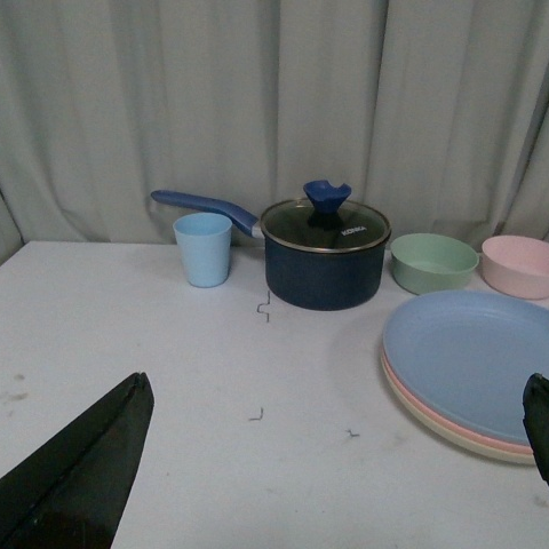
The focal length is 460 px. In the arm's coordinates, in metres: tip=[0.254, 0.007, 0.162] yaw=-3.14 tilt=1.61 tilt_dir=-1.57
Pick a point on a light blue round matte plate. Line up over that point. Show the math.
Light blue round matte plate: pixel (463, 349)
Where the gripper would land: below the picture
Offset right in the picture ≈ 0.196 m
Offset up in the picture ≈ 0.332 m
Picture right, in the arm's axes = (cos(yaw), sin(yaw)) = (cos(-3.14), sin(-3.14)) = (-1.000, -0.002)
Picture up, in the arm's axes = (-sin(yaw), cos(yaw)) = (0.002, -1.000)
Move = offset right * picture right + offset up * picture up = 0.196 * (-1.000, -0.002) + 0.332 * (0.002, -1.000) = (-0.195, -0.332) m
New position = tip + move = (0.254, 0.007) + (-0.195, -0.332) = (0.059, -0.325) m
Length of the move = sqrt((-0.195)^2 + (-0.332)^2) = 0.385 m
Lined up to begin with (within 0.02 m)? 0.385 >= 0.02, so no
